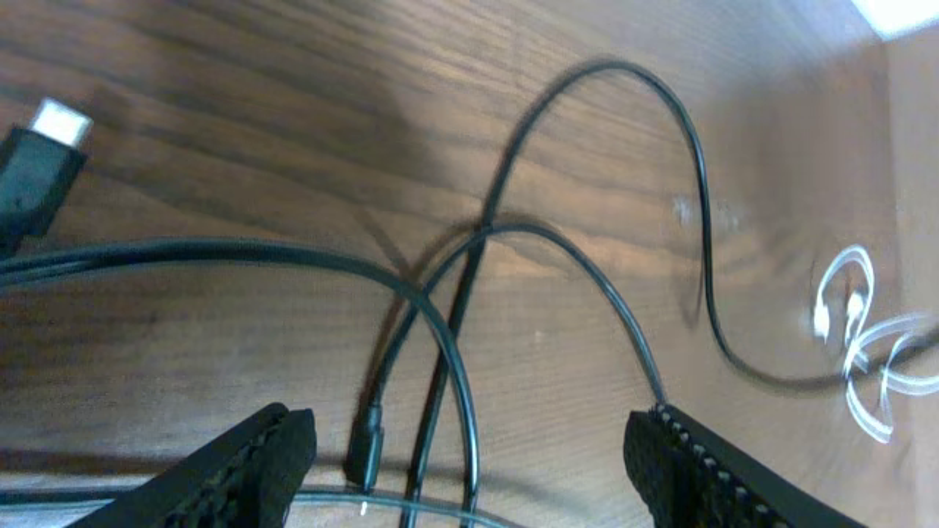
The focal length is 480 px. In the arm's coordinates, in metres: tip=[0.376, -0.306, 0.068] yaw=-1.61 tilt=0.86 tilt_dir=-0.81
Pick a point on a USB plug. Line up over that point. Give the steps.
USB plug: at (40, 156)
Going straight down, the gripper lands at: (322, 389)
Error right in the image ≈ -0.072 m
Error up in the image ≈ 0.060 m
Image right, in the arm's axes = (cos(yaw), sin(yaw)) = (cos(-1.61), sin(-1.61)) = (-0.039, -0.999)
Image up, in the arm's axes = (-sin(yaw), cos(yaw)) = (0.999, -0.039)
Move = error right × image right + error up × image up = -0.072 × (-0.039, -0.999) + 0.060 × (0.999, -0.039) = (0.063, 0.070) m
New position = tip + move = (0.376, -0.306) + (0.063, 0.070) = (0.439, -0.236) m
Distance to move = √(0.063² + 0.070²) = 0.094 m
Already lined up (within 0.02 m)? 0.094 ≥ 0.02, so no
